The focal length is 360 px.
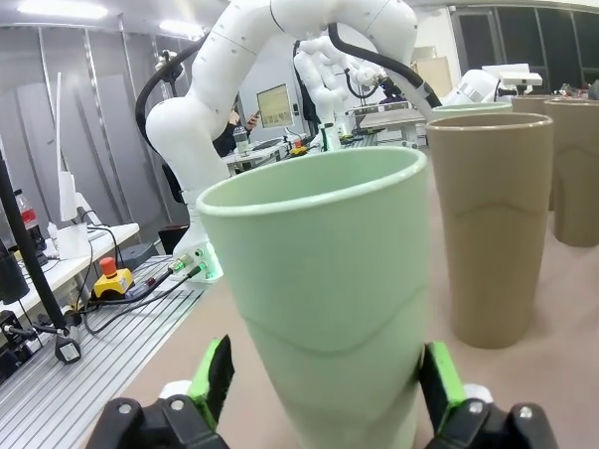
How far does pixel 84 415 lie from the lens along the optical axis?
1.376ft

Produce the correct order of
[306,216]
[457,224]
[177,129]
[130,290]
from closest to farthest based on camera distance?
[306,216]
[457,224]
[177,129]
[130,290]

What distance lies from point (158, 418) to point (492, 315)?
22.1 cm

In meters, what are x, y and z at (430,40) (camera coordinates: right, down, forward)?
(2.202, -3.131, 5.216)

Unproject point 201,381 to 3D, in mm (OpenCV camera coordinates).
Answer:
(-31, 48, 100)

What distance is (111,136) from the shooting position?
3.68 m

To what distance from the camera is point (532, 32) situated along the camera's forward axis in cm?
445.9

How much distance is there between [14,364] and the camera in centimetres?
55.7

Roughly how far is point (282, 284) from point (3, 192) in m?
0.52

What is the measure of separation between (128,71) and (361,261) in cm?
483.9

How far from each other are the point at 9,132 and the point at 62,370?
318.3cm

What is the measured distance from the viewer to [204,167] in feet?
2.33

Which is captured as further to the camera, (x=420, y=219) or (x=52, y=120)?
(x=52, y=120)

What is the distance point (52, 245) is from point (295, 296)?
1230mm

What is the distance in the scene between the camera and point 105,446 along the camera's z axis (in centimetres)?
6.5

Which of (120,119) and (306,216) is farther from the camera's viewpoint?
(120,119)

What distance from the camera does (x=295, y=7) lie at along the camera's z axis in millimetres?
530

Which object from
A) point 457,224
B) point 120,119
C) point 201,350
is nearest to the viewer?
point 457,224

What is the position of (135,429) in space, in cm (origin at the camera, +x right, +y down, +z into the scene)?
(-4.3, 5.4, 7.6)

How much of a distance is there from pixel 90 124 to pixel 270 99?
6.649 feet

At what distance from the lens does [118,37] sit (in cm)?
368.9

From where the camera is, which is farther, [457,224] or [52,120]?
[52,120]

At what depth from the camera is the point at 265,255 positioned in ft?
0.30
